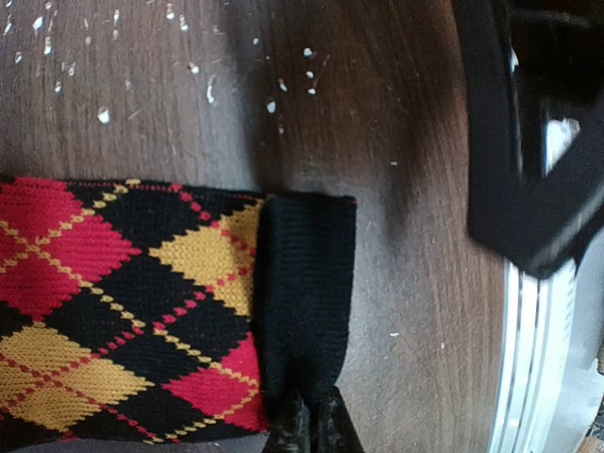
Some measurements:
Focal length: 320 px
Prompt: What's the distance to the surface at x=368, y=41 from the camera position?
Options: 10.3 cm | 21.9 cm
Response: 10.3 cm

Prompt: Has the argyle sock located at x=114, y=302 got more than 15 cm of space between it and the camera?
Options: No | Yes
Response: No

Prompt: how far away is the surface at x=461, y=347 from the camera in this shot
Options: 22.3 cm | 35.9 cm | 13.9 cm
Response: 13.9 cm

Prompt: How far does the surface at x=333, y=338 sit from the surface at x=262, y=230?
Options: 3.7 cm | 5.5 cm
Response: 3.7 cm

